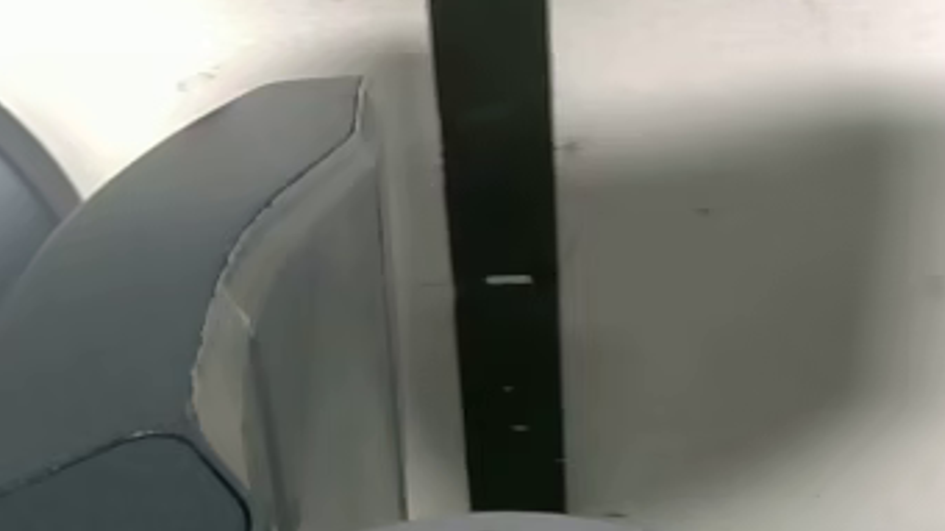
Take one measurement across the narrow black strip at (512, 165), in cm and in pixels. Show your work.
True span ≈ 2.0 cm
Endpoints: (444, 169), (555, 164)
Apparent span = √((555 - 444)² + (169 - 164)²) = 111 px
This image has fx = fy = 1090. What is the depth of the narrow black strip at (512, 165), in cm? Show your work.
Depth = focal length × true span / apparent span = 1090 × 2.0 / 111 = 19.6 cm
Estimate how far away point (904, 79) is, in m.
0.181
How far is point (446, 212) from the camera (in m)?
0.197
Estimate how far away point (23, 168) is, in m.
0.189
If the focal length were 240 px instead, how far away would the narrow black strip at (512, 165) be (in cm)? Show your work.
Depth = focal length × true span / apparent span = 240 × 2.0 / 111 = 4.3 cm
